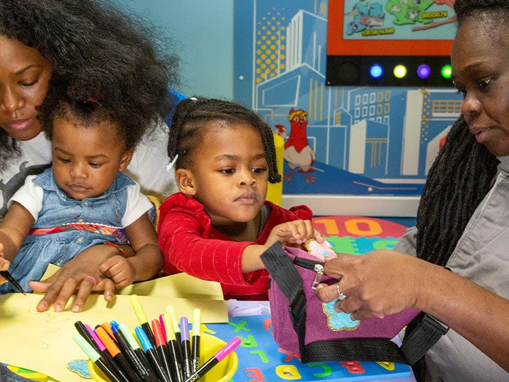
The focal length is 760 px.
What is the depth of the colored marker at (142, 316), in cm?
119.3
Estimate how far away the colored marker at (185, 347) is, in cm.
109.9
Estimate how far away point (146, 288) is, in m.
1.60
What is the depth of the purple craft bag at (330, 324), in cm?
125.4
